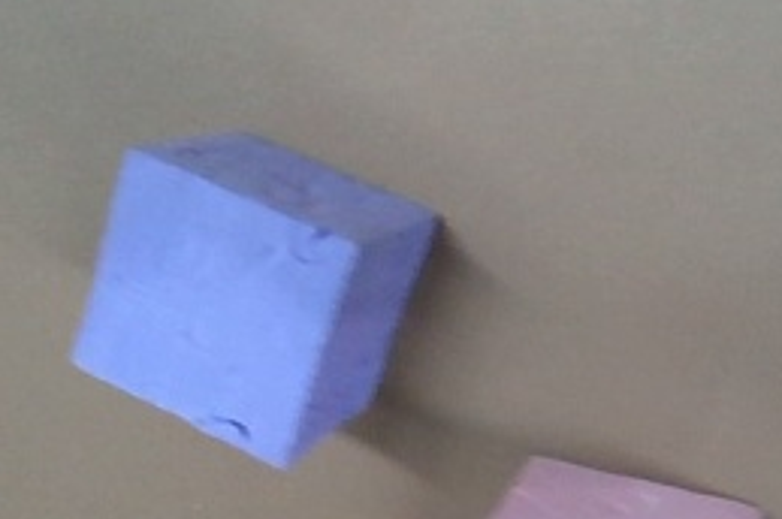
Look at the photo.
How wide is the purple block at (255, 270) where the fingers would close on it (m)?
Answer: 0.078
